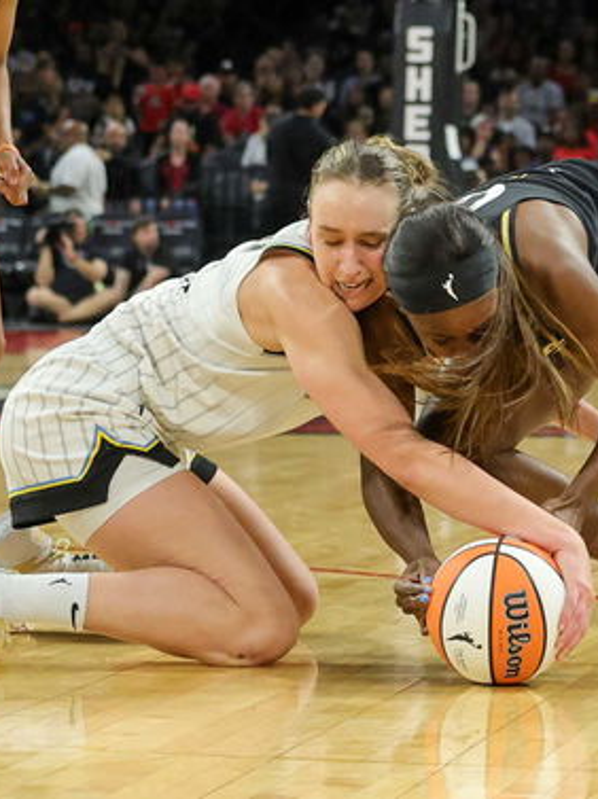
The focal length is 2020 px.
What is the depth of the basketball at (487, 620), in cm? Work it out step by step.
Edge pixels: (496, 537), (496, 686)
Physical size ≈ 28.9 cm
Apparent size = 686 − 537 = 149 px
Depth = focal length × physical size / apparent size = 2020 × 28.9 / 149 = 391.8 cm
